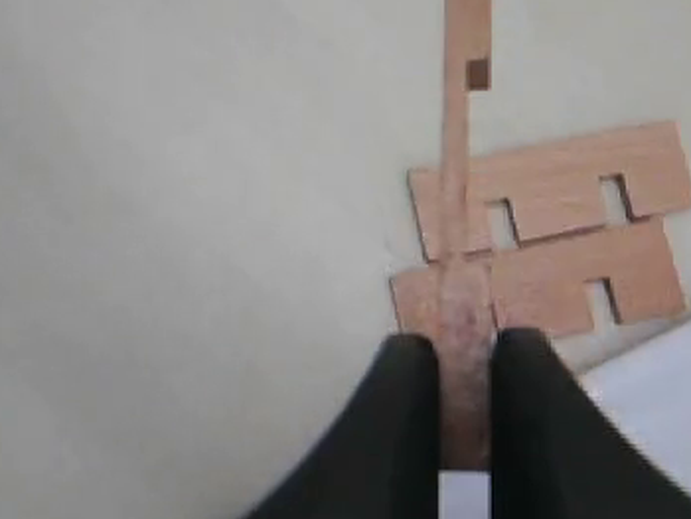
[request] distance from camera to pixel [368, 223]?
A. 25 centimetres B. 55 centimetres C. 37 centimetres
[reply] A.
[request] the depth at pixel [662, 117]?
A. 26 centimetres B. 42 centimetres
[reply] A.
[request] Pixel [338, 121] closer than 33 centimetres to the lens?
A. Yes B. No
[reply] A.
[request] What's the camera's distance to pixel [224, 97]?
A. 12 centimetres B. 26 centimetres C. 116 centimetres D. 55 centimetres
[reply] B.
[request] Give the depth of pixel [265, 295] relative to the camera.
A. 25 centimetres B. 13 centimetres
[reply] A.
